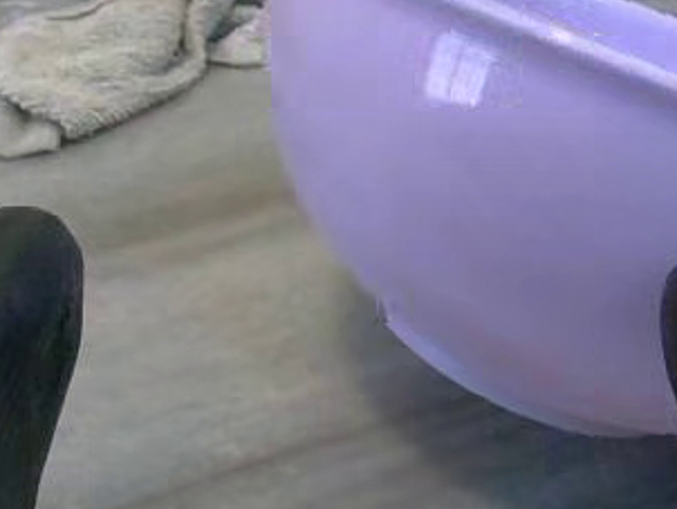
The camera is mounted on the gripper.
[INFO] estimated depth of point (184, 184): 28 centimeters
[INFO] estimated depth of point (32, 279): 8 centimeters
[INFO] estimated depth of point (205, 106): 32 centimeters
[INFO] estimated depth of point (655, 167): 10 centimeters
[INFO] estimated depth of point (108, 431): 19 centimeters
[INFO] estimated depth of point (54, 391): 9 centimeters
